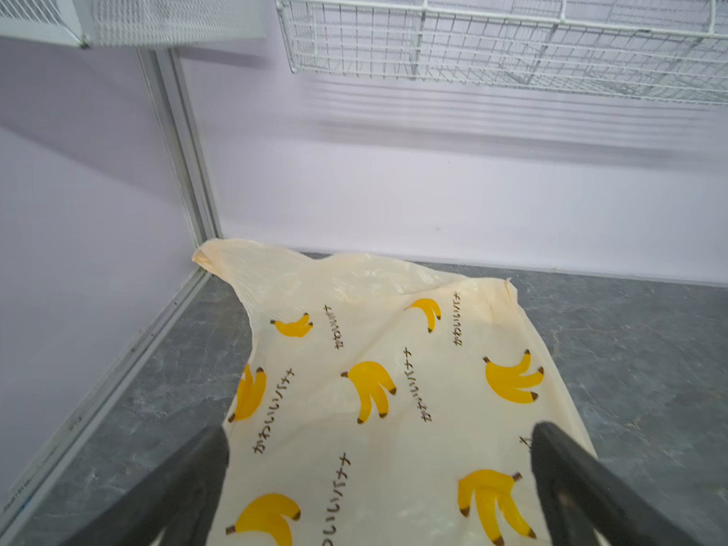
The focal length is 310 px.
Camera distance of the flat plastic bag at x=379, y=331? 39.0 centimetres
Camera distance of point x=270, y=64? 41.7 centimetres
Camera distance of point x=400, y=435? 29.5 centimetres
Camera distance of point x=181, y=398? 32.5 centimetres
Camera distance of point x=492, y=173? 47.6 centimetres
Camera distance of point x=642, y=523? 5.9 centimetres
